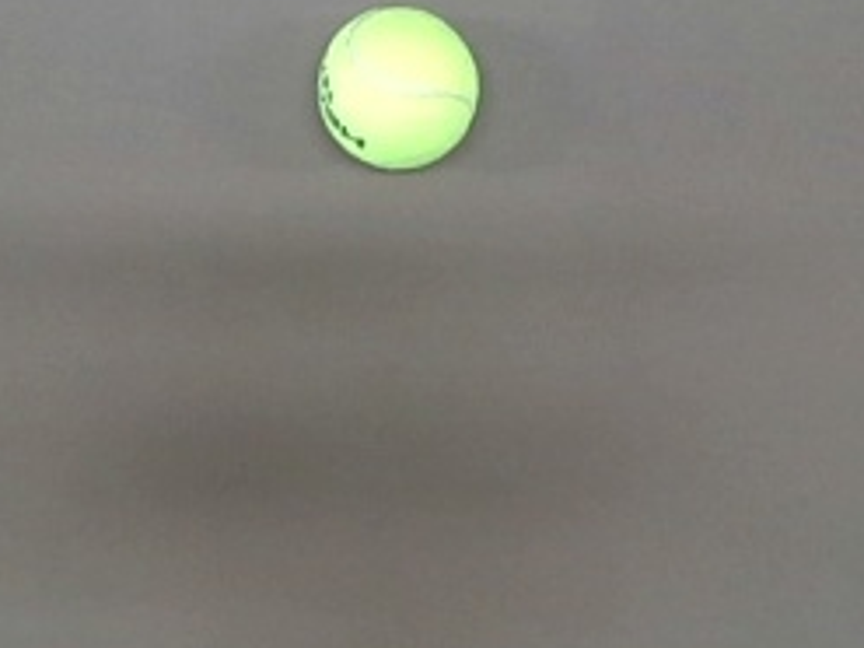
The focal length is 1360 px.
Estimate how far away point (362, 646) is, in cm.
64.9
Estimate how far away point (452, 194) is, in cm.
59.7
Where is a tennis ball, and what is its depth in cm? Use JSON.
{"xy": [397, 85], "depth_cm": 52.9}
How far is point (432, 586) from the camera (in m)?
0.641
